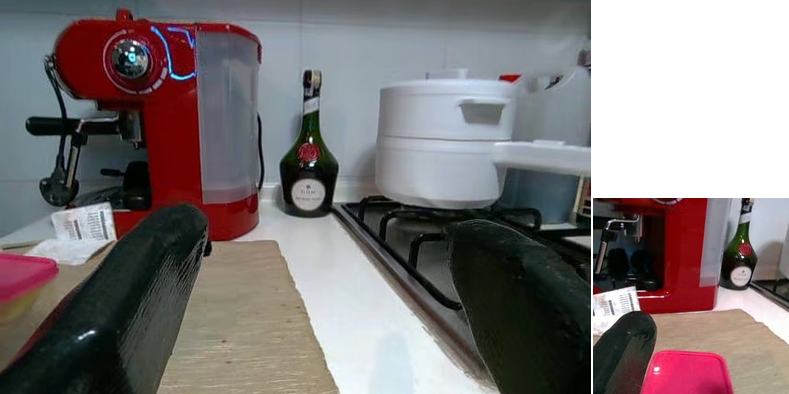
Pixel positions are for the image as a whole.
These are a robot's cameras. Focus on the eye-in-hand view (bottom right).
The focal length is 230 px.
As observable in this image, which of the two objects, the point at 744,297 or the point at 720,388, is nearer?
the point at 720,388

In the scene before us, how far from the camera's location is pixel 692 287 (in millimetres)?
435

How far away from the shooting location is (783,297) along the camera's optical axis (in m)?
0.545

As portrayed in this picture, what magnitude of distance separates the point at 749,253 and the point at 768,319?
0.201m

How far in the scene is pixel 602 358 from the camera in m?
0.065

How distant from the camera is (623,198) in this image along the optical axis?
1.137 ft

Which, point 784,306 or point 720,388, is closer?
point 720,388

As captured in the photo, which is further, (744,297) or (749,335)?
(744,297)

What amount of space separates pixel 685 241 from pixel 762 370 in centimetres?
24.0

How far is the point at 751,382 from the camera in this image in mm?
269

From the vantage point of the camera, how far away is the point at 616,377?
0.210 ft

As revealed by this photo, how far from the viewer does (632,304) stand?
1.312ft

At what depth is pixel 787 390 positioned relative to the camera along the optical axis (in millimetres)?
257

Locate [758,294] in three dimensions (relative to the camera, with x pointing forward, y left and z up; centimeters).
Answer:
(59.3, -17.8, 0.4)

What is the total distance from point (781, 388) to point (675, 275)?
0.821 feet

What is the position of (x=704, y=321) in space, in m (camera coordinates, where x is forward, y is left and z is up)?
(0.418, -0.025, -0.046)

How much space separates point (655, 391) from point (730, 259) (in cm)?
46.4
